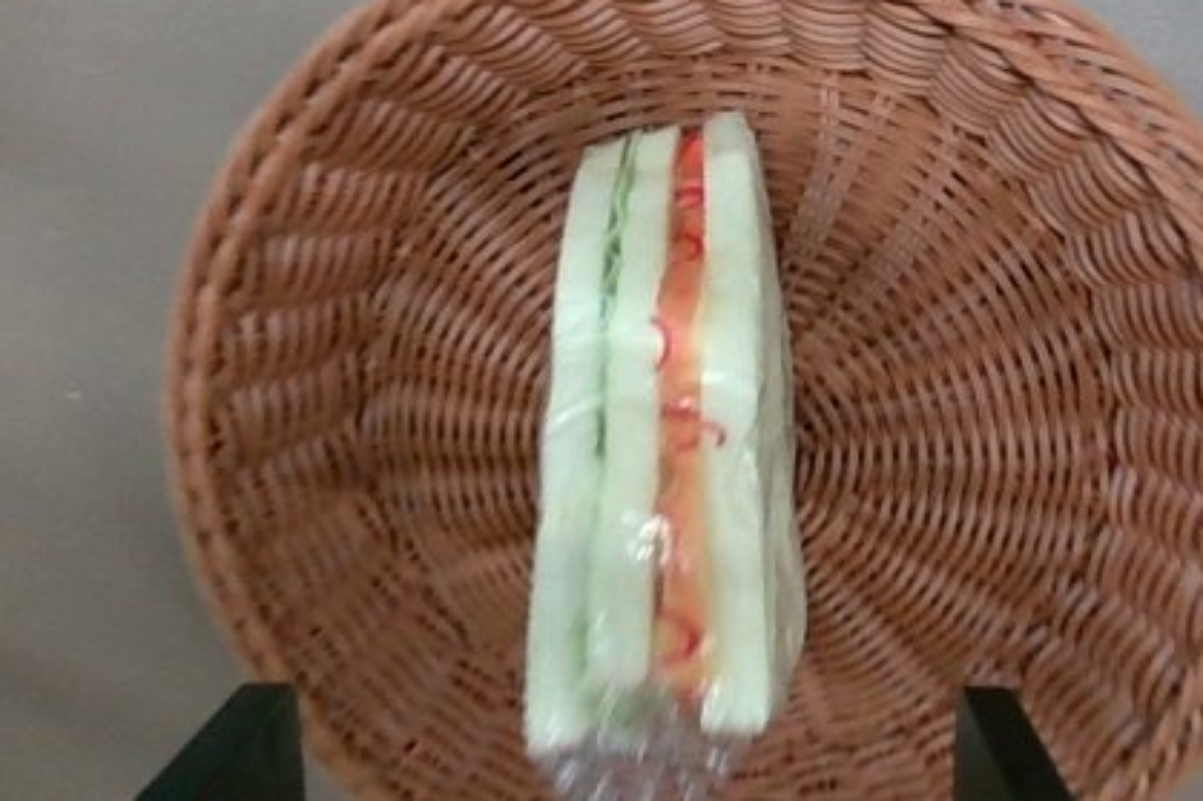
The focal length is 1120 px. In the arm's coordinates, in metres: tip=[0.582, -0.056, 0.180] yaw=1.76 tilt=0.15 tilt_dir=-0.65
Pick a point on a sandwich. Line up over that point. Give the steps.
Sandwich: at (661, 460)
Spot straight below the gripper: (694, 514)
Offset right in the picture ≈ -0.007 m
Offset up in the picture ≈ 0.010 m
Picture right, in the arm's axes = (cos(yaw), sin(yaw)) = (cos(1.76), sin(1.76)) = (-0.188, 0.982)
Picture up, in the arm's axes = (-sin(yaw), cos(yaw)) = (-0.982, -0.188)
Move = offset right × picture right + offset up × picture up = -0.007 × (-0.188, 0.982) + 0.010 × (-0.982, -0.188) = (-0.009, -0.009) m
New position = tip + move = (0.582, -0.056) + (-0.009, -0.009) = (0.573, -0.065) m
Length of the move = √((-0.009)² + (-0.009)²) = 0.013 m
Lined up before moving (within 0.02 m)? 0.013 < 0.02, so yes
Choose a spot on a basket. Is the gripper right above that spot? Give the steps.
Basket: at (1000, 420)
Spot straight below the gripper: (694, 514)
Offset right in the picture ≈ 0.075 m
Offset up in the picture ≈ -0.009 m (measured in the arm's xy plane; from this camera angle, the point appears above the landing spot)
Picture right, in the arm's axes = (cos(yaw), sin(yaw)) = (cos(1.76), sin(1.76)) = (-0.188, 0.982)
Picture up, in the arm's axes = (-sin(yaw), cos(yaw)) = (-0.982, -0.188)
Move = offset right × picture right + offset up × picture up = 0.075 × (-0.188, 0.982) + (-0.009) × (-0.982, -0.188) = (-0.005, 0.075) m
New position = tip + move = (0.582, -0.056) + (-0.005, 0.075) = (0.577, 0.019) m
Length of the move = √((-0.005)² + 0.075²) = 0.075 m
Lined up (within 0.02 m)? 0.075 ≥ 0.02, so no
